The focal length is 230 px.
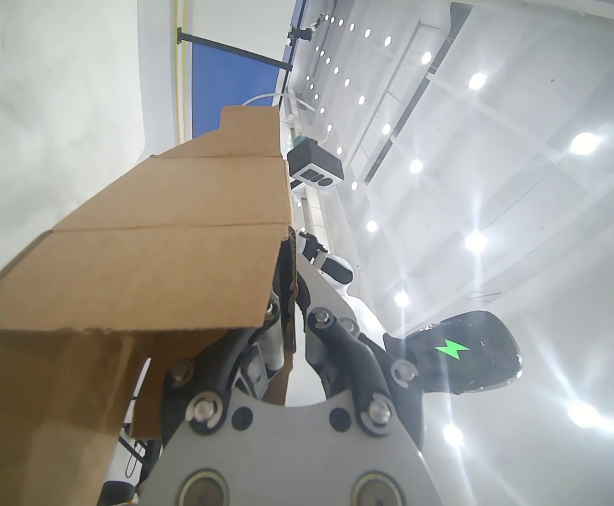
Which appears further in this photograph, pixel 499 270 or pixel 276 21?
pixel 499 270

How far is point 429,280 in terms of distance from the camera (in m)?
4.551

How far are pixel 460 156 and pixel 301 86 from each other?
5648mm

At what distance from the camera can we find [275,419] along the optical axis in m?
0.059

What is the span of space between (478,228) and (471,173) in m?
1.030

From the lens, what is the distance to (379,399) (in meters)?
0.060

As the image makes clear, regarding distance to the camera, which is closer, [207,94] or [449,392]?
[449,392]

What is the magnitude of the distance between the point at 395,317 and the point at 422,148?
11.886 feet

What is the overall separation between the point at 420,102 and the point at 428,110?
0.980 ft

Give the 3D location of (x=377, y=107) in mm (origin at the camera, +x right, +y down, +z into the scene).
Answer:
(2012, -3586, 5330)

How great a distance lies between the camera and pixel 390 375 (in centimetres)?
7.1

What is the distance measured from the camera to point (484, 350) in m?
0.450

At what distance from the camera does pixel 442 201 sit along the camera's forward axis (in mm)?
4390

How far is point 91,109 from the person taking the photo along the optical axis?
33.8 centimetres

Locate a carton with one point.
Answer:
[158,249]

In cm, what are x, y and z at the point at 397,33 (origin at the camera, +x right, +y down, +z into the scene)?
(228.2, -490.5, 467.4)

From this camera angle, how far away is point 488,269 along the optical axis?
384.0 cm

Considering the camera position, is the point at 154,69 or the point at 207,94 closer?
the point at 154,69
